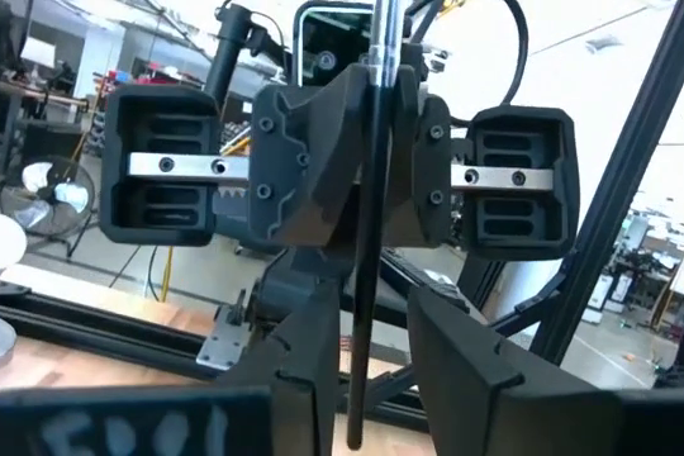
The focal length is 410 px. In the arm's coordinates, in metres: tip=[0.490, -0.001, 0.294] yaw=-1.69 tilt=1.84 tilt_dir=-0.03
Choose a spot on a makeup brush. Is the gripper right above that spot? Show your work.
Makeup brush: pixel (364, 291)
Where the gripper would land: (379, 303)
Error right in the picture ≈ -0.004 m
Error up in the picture ≈ 0.005 m
Picture right, in the arm's axes = (cos(yaw), sin(yaw)) = (cos(-1.69), sin(-1.69)) = (-0.119, -0.993)
Picture up, in the arm's axes = (-sin(yaw), cos(yaw)) = (0.993, -0.119)
Move = error right × picture right + error up × picture up = -0.004 × (-0.119, -0.993) + 0.005 × (0.993, -0.119) = (0.005, 0.003) m
Goal = tip + move = (0.490, -0.001) + (0.005, 0.003) = (0.495, 0.002) m
Distance to move = √(0.005² + 0.003²) = 0.006 m
Lined up (within 0.02 m)? 0.006 < 0.02, so yes
